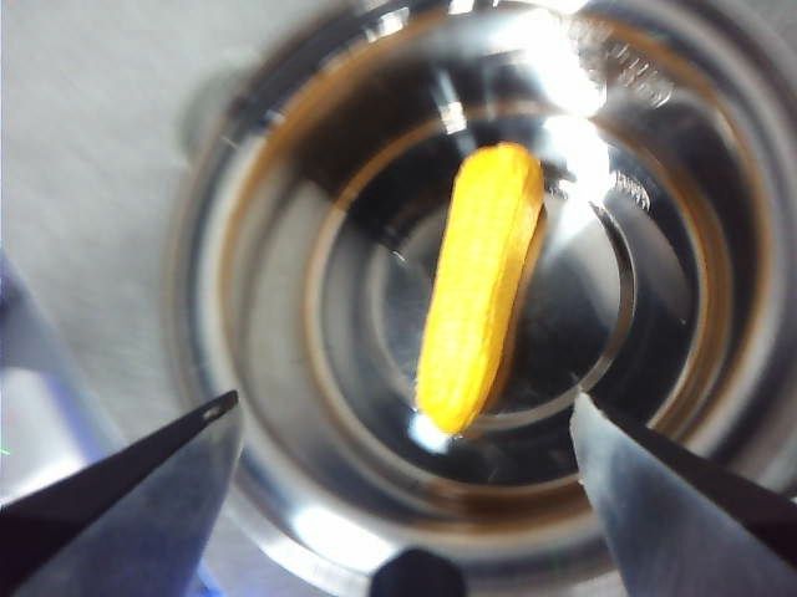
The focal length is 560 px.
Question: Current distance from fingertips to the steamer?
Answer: 12.9 centimeters

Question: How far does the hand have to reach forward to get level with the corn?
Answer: 10.8 centimeters

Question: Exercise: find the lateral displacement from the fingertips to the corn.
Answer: 3.1 centimeters right

